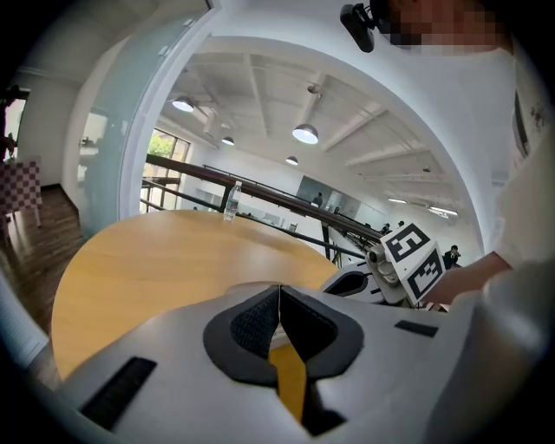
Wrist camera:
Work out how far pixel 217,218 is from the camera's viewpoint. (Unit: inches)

I'd say 26.8in.

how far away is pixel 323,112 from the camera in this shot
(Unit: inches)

Depth: 120.5in.

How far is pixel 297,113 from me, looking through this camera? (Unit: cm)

Depth: 341.9cm.

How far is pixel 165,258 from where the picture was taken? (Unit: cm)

28.6cm from the camera.

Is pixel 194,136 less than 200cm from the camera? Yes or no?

no

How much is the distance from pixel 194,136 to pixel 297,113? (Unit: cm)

Roughly 390.3cm in a straight line.

